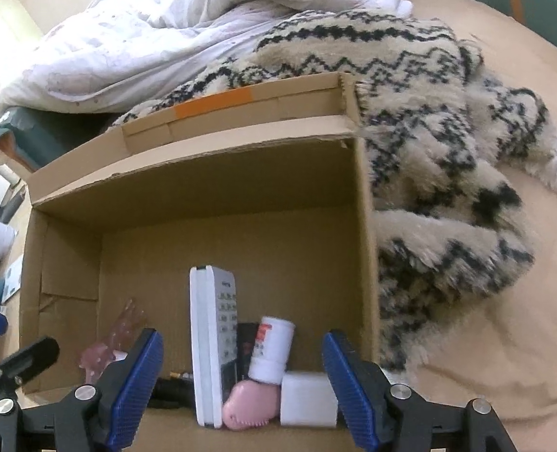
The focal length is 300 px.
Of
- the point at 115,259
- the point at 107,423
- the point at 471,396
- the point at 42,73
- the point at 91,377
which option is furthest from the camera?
the point at 42,73

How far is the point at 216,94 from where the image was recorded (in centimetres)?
32.3

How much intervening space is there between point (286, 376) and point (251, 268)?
3.73 inches

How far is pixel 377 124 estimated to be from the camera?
10.92 inches

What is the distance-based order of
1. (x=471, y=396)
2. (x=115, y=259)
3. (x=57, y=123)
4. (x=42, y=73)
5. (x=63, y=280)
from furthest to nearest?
(x=57, y=123) > (x=42, y=73) > (x=115, y=259) > (x=63, y=280) > (x=471, y=396)

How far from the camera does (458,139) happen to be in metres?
0.225

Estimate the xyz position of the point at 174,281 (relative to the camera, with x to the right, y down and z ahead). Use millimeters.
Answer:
(-98, 51, 262)

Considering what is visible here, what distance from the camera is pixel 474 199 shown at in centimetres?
18.9

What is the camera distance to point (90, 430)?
0.051 metres

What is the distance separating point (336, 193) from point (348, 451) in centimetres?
17.8

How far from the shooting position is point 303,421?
0.179 m

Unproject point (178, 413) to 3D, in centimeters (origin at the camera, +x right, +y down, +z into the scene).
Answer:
(-8.0, 15.4, 19.8)

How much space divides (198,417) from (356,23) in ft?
1.559

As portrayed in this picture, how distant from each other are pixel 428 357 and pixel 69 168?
388 millimetres

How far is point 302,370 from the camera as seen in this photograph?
0.683 ft

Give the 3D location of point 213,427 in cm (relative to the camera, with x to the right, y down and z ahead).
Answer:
(-4.5, 14.8, 17.6)

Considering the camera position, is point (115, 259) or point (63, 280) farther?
point (115, 259)

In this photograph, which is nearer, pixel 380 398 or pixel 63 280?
pixel 380 398

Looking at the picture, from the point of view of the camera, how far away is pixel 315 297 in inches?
8.95

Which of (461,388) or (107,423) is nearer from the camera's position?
(107,423)

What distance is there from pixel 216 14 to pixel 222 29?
0.278 feet

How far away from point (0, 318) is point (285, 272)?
0.806 ft

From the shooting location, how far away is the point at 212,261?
0.258 meters
